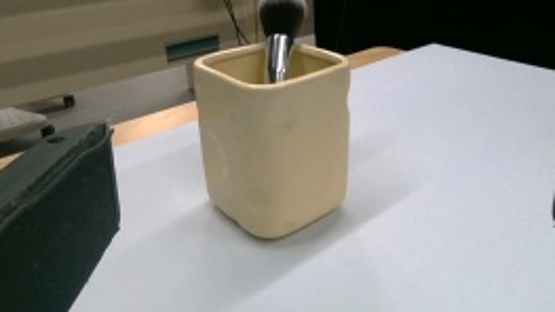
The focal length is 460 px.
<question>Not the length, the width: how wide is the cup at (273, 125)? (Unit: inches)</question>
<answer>approximately 3.8 inches</answer>
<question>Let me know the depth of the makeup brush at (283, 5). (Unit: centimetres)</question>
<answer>approximately 31.3 centimetres</answer>
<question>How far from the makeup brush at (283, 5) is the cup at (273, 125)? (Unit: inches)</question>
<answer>approximately 3.9 inches</answer>
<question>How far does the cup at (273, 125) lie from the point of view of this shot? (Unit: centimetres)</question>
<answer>approximately 25.7 centimetres</answer>
